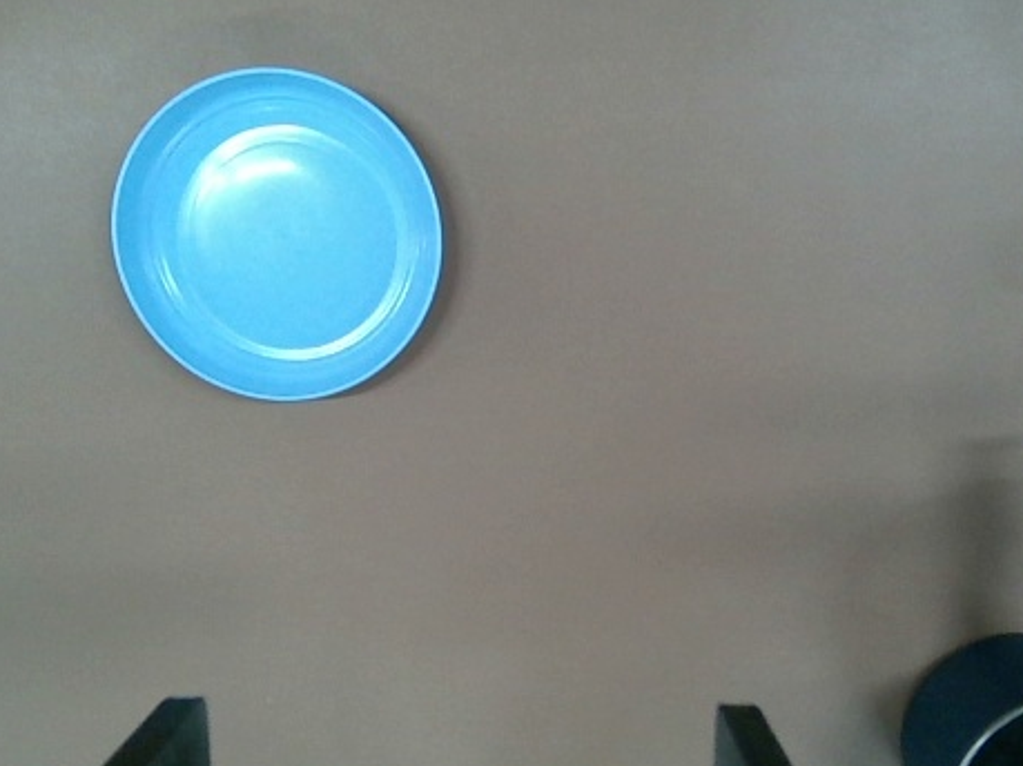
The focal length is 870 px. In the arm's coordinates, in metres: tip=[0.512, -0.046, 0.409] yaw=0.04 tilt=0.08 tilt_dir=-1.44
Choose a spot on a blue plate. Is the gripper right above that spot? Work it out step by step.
Blue plate: pixel (277, 223)
Going straight down, the gripper lands at: (499, 378)
Gap right in the image ≈ -0.137 m
Gap up in the image ≈ 0.102 m
Image right, in the arm's axes = (cos(yaw), sin(yaw)) = (cos(0.04), sin(0.04)) = (0.999, 0.040)
Image up, in the arm's axes = (-sin(yaw), cos(yaw)) = (-0.040, 0.999)
Move = gap right * image right + gap up * image up = -0.137 * (0.999, 0.040) + 0.102 * (-0.040, 0.999) = (-0.141, 0.096) m
New position = tip + move = (0.512, -0.046) + (-0.141, 0.096) = (0.371, 0.050) m
Distance to move = sqrt((-0.141)^2 + 0.096^2) = 0.171 m
Lined up (within 0.02 m)? 0.171 >= 0.02, so no
